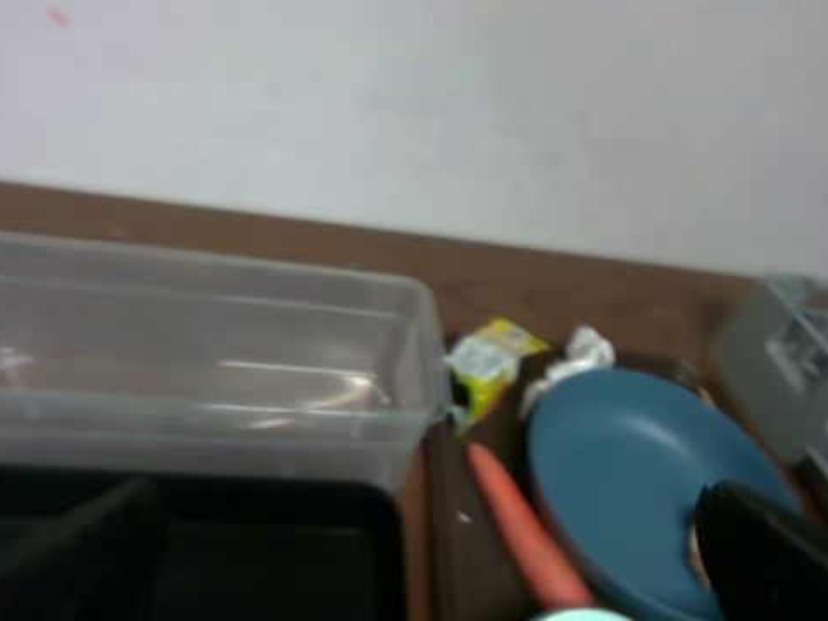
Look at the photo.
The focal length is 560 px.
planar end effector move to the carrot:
7 cm to the right; 22 cm down
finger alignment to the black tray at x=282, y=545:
9 cm to the left; 20 cm down
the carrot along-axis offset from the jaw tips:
16 cm
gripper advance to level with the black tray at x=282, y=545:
17 cm
